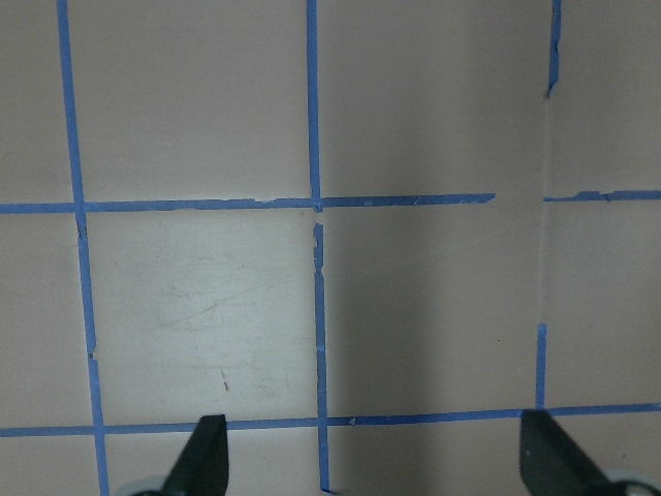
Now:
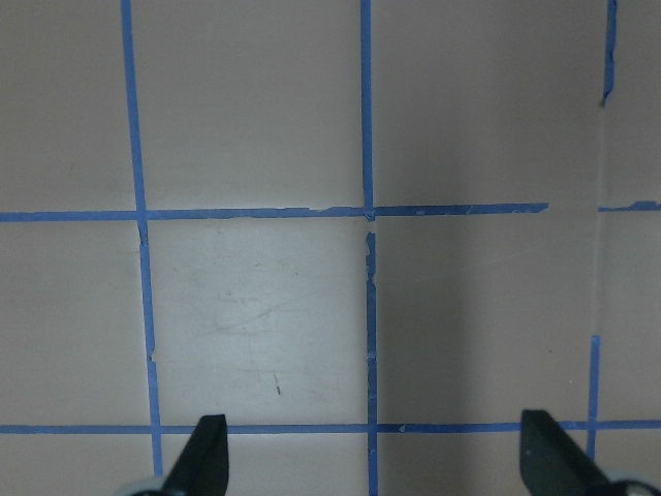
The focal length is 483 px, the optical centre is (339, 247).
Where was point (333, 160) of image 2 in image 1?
[278, 150]
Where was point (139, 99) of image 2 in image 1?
[74, 86]
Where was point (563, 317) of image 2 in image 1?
[510, 307]
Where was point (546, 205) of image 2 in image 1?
[493, 195]
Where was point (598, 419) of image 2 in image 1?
[545, 406]
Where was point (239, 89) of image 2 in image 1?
[179, 76]
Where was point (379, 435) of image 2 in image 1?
[329, 428]
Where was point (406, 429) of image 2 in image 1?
[356, 421]
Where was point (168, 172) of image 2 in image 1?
[107, 162]
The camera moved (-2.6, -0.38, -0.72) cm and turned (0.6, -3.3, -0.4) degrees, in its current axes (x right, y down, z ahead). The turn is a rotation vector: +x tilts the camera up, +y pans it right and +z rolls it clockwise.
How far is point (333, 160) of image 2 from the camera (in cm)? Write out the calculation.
In image 1: (278, 150)
Lens distortion: small
Without the rotation = (278, 150) rotated by (-0.6, 3.3, 0.4) degrees = (307, 155)
Parallax in x = 307 - 333 = -26 px
Pixels from centre = 307 - 339 = -32 px
Depth = (focal length × move right - pixels from centre × move ahead) / parallax = (483 × (-2.6) - (-32) × (-0.72)) / (-26) = (-1255.8 - 23.04) / (-26) = -1278.84 / (-26) = 49.2 cm
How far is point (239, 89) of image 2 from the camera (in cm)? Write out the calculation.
In image 1: (179, 76)
Lens distortion: small
Without the rotation = (179, 76) rotated by (-0.6, 3.3, 0.4) degrees = (211, 84)
Parallax in x = 211 - 239 = -28 px
Pixels from centre = 211 - 339 = -128 px
Depth = (focal length × move right - pixels from centre × move ahead) / parallax = (483 × (-2.6) - (-128) × (-0.72)) / (-28) = (-1255.8 - 92.16) / (-28) = -1347.96 / (-28) = 48.1 cm
